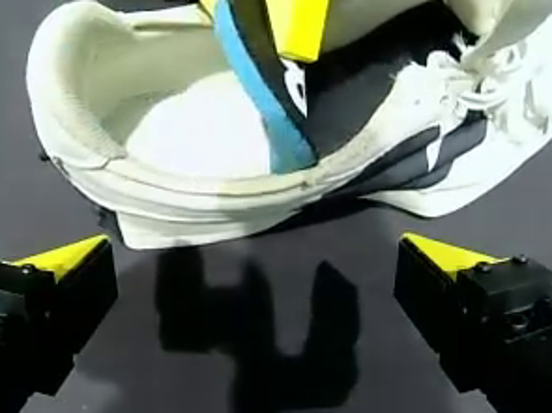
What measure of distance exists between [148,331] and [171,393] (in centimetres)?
3.5

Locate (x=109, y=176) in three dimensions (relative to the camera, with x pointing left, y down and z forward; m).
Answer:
(0.049, -0.007, 0.110)

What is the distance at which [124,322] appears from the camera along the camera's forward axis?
0.614 ft

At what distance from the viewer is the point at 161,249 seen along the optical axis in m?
0.195

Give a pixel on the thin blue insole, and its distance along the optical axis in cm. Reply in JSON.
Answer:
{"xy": [259, 75], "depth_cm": 10.3}

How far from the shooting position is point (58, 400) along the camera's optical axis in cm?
17.6

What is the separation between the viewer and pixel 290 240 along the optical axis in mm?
200

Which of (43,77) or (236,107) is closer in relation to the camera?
(43,77)

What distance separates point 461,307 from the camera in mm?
78

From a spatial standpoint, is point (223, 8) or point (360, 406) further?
point (360, 406)

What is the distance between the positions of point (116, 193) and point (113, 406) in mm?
134

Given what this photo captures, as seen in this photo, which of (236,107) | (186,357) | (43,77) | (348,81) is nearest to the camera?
(43,77)

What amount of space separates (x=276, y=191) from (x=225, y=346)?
0.344ft

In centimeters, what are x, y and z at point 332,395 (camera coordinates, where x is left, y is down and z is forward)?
(-2.9, 10.0, 18.8)

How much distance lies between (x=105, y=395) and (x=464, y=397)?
0.622 ft

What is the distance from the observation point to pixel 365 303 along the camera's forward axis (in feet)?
0.646

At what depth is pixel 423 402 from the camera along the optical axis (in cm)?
18.8

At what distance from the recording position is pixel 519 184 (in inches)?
8.35
